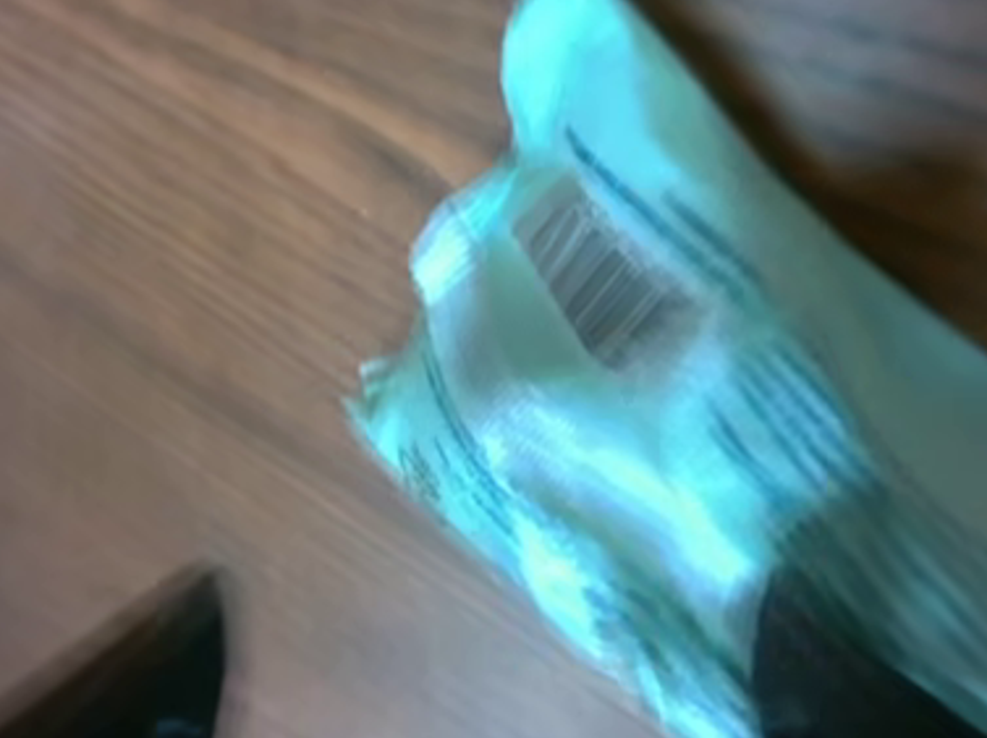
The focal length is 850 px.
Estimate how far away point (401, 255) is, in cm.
14.6
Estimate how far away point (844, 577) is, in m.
0.090
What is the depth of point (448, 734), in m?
0.189
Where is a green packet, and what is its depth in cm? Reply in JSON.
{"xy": [676, 409], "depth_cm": 9.4}
